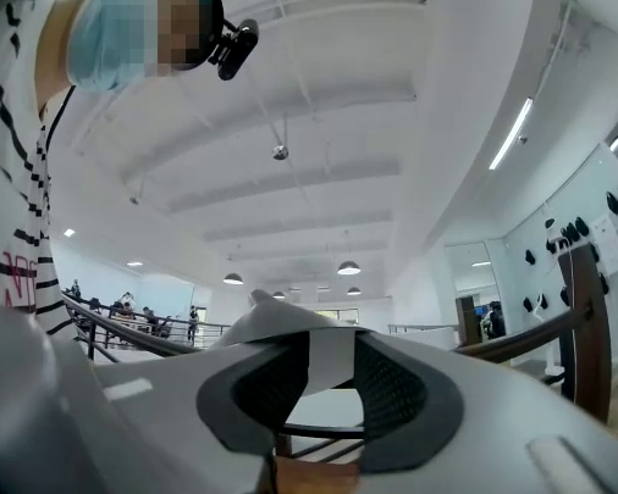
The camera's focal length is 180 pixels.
**Question:** Can you see whether pixel 172,142 or pixel 290,233 is farther from the camera?
**Answer:** pixel 290,233

**Question:** How much further from the lens than pixel 428,255 is pixel 187,312 (m)?
**Answer:** 3.08m

**Question:** Find the depth of pixel 468,289. Use m.
**Answer:** 2.58m

**Question:** Give me the range from the camera to pixel 231,310. Use m.
**Answer:** 6.36m

**Question:** please estimate depth for pixel 401,172
Use m.
**Answer:** 3.11m

**Question:** Please estimate how far pixel 172,142 lies from pixel 468,289. Use m.
**Answer:** 5.79m

